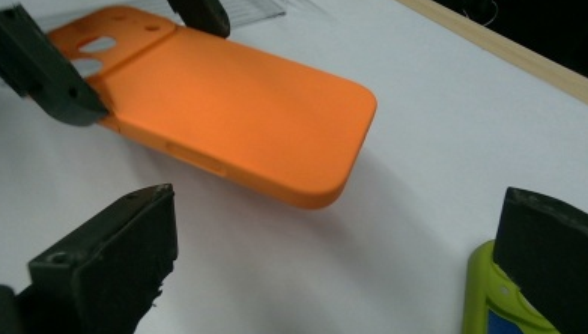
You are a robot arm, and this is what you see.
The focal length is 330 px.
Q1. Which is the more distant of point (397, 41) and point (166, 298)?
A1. Point (397, 41) is further away.

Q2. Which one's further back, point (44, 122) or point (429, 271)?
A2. My answer is point (44, 122).

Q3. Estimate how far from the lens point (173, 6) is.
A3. Approximately 168 mm.

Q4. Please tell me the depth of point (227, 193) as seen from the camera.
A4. Maybe 194 mm.

